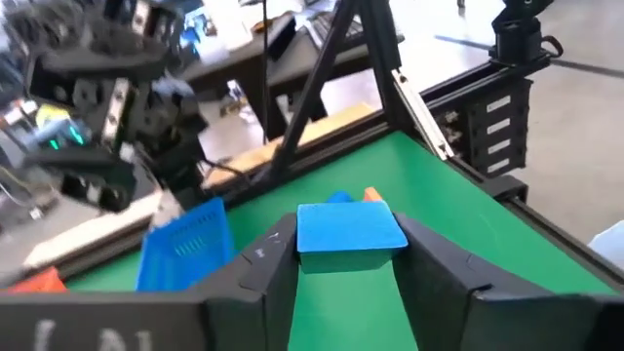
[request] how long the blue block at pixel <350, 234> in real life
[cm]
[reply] about 3.1 cm
